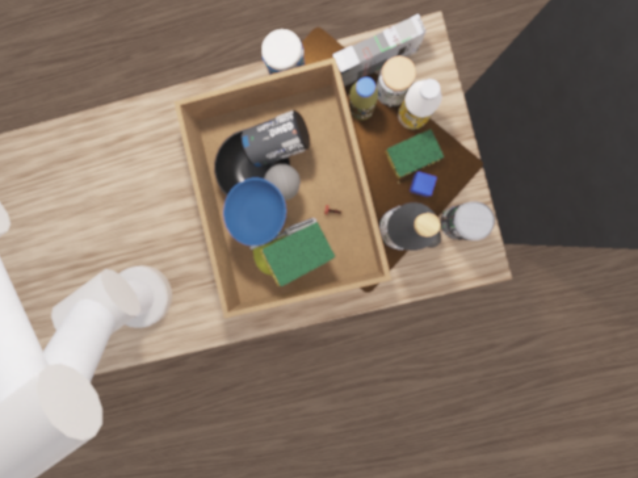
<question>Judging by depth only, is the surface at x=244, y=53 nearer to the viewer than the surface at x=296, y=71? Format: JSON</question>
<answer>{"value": false}</answer>
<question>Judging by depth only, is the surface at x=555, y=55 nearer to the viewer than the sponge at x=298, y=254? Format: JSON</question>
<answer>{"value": false}</answer>
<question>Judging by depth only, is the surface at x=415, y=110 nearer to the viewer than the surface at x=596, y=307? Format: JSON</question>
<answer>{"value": true}</answer>
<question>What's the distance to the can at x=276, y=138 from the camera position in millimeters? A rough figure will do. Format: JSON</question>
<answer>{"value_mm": 825}</answer>
